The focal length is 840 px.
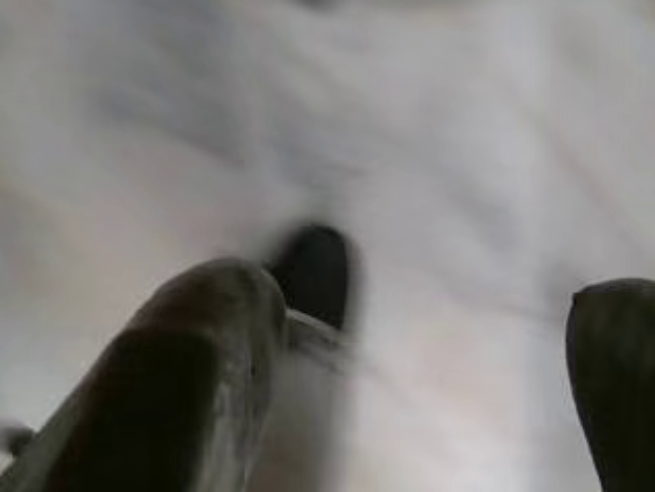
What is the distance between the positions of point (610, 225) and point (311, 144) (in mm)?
238

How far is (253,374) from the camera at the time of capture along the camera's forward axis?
0.268 feet

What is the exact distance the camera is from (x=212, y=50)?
2.021ft

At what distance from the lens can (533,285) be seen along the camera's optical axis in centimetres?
63.0

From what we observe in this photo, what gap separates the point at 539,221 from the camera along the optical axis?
2.052 feet

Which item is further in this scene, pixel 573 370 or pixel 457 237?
pixel 457 237

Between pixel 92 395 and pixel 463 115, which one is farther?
pixel 463 115

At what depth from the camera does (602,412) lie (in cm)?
8.5

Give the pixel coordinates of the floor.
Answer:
[542,30]

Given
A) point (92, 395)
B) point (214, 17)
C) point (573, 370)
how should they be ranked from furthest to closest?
point (214, 17)
point (573, 370)
point (92, 395)

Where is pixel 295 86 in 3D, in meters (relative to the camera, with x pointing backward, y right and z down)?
(-0.618, -0.023, -0.119)

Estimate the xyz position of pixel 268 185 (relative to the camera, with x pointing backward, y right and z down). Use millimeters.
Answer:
(-627, -43, -46)

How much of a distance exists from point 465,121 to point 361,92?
81 mm

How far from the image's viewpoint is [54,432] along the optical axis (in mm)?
64

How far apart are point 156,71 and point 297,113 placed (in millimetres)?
108

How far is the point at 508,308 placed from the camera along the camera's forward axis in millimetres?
633

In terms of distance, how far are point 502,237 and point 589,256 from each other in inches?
2.76

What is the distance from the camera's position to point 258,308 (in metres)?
0.089
